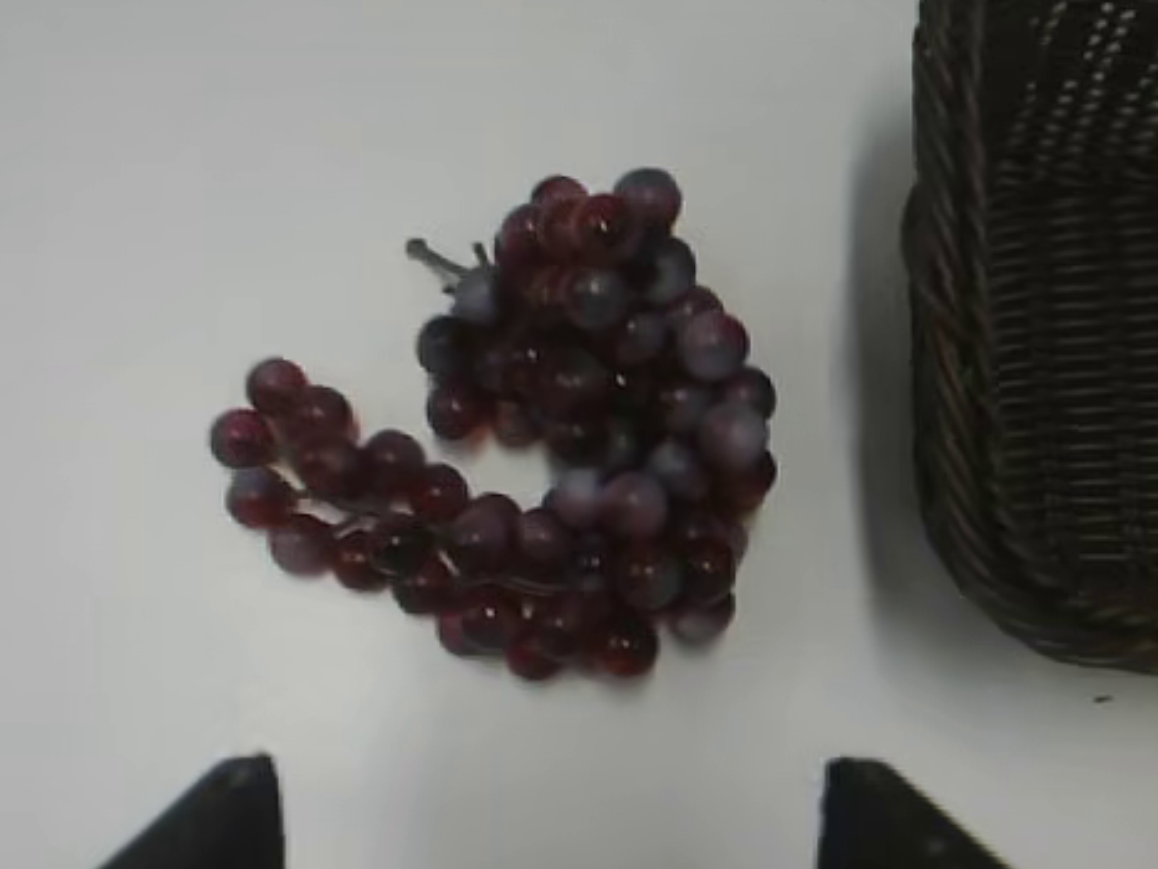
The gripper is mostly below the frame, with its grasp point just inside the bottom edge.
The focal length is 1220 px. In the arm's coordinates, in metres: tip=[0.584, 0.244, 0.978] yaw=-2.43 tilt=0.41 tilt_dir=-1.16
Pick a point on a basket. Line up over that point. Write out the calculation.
Basket: at (1109, 224)
Where the gripper would land: (442, 673)
Error right in the image ≈ 0.188 m
Error up in the image ≈ 0.126 m
Image right, in the arm's axes = (cos(yaw), sin(yaw)) = (cos(-2.43), sin(-2.43)) = (-0.757, -0.653)
Image up, in the arm's axes = (-sin(yaw), cos(yaw)) = (0.653, -0.757)
Move = error right × image right + error up × image up = 0.188 × (-0.757, -0.653) + 0.126 × (0.653, -0.757) = (-0.060, -0.218) m
Goal = tip + move = (0.584, 0.244) + (-0.060, -0.218) = (0.524, 0.026) m
Distance to move = √((-0.060)² + (-0.218)²) = 0.226 m
Lined up before moving (within 0.02 m)? 0.226 ≥ 0.02, so no
